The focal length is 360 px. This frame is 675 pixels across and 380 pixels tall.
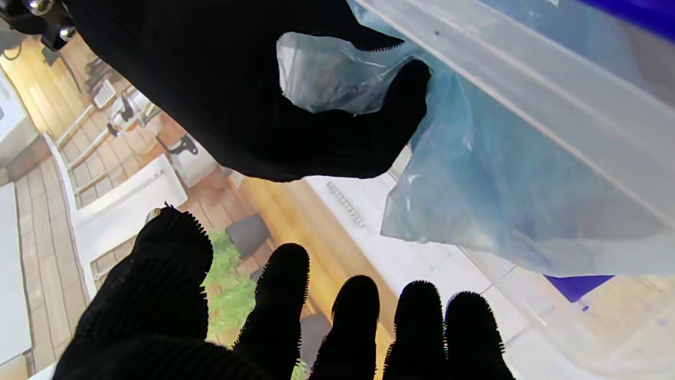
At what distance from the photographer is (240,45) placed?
135 millimetres

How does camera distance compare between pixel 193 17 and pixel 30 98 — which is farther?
pixel 30 98

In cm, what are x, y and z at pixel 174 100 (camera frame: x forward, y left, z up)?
(14.1, 6.5, 3.5)

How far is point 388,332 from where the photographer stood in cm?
38.4

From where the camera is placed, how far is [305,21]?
0.14m

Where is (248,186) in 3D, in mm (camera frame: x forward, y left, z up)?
(513, 129, 4)

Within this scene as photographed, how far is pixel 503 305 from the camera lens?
369mm

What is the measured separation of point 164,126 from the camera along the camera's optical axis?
589 mm

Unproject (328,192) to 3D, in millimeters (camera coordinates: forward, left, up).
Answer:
(479, 13, -4)

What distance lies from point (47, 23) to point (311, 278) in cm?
34.7

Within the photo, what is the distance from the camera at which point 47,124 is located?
0.65m

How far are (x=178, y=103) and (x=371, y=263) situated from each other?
1.065ft

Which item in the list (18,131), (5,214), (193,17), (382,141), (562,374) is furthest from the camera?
(18,131)

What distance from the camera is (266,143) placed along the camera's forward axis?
149 millimetres

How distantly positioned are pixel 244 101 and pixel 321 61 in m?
0.04

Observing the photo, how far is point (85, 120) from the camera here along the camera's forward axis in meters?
0.63

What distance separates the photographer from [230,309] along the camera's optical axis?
1.396 feet

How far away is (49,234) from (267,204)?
36.2 centimetres

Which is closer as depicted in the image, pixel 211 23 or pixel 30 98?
pixel 211 23

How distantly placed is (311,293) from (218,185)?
221 mm

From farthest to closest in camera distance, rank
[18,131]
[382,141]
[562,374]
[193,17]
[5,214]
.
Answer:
[18,131], [5,214], [562,374], [382,141], [193,17]

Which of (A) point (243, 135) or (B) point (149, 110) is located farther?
(B) point (149, 110)
